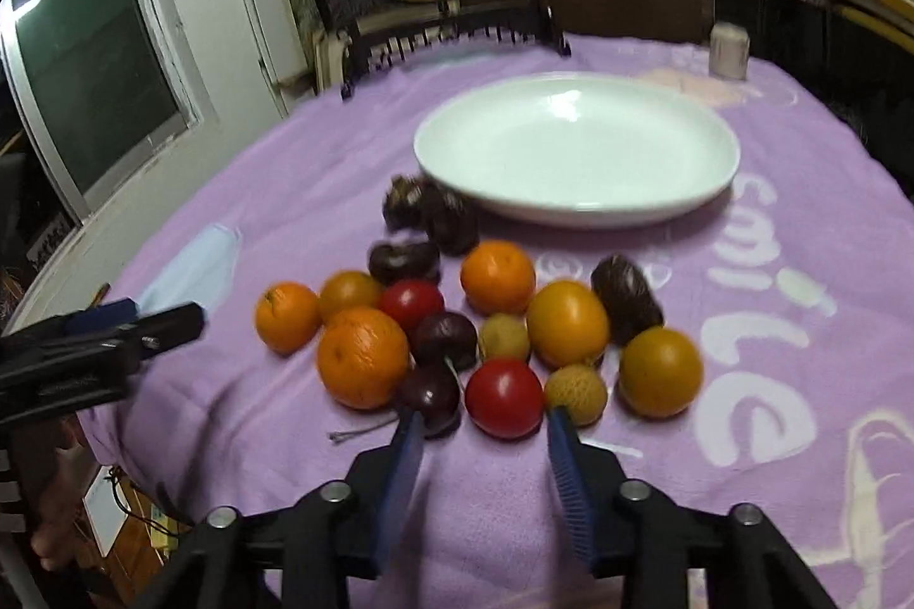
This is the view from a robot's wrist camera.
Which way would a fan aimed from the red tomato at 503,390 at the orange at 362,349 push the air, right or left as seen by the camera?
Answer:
left
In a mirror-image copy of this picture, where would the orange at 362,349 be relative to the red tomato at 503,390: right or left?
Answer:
right
